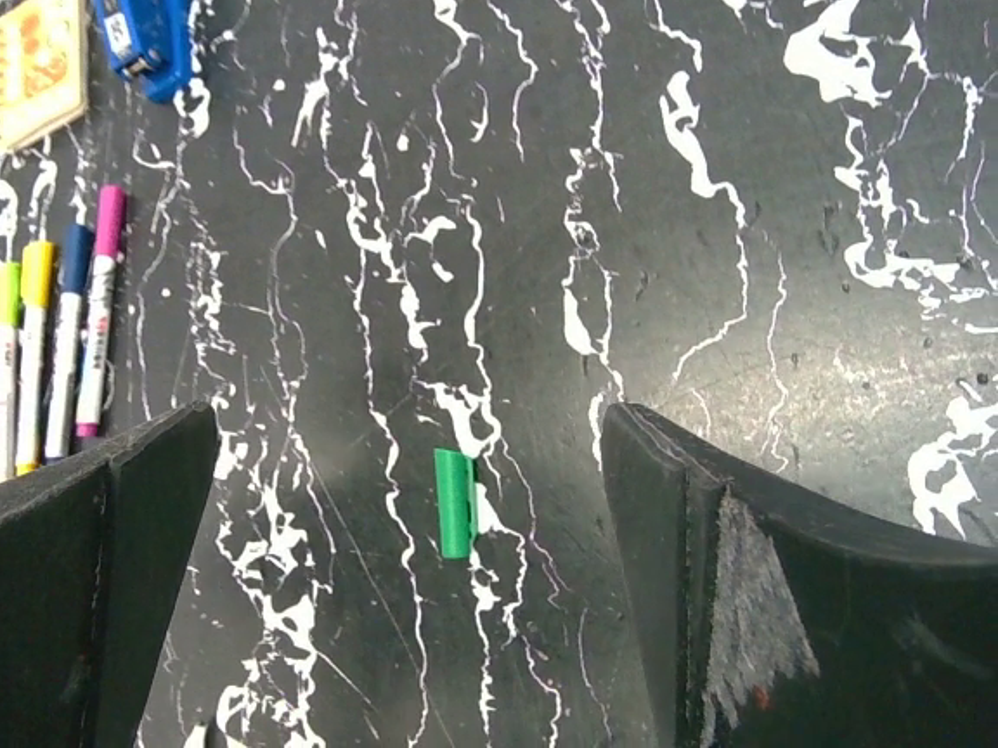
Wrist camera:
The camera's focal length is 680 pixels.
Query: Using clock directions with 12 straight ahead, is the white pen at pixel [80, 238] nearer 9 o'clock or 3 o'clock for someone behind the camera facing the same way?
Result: 9 o'clock
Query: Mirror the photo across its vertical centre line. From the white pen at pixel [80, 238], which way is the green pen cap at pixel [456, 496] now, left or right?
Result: left
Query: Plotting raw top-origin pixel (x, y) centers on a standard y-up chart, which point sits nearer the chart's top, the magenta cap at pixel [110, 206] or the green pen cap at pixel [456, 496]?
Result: the green pen cap
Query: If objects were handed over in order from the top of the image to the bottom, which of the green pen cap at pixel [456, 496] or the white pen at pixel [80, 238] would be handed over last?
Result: the green pen cap
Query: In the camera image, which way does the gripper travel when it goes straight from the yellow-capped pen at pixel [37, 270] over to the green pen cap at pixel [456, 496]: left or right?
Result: right
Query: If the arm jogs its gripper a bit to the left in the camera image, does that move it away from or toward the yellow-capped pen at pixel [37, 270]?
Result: toward
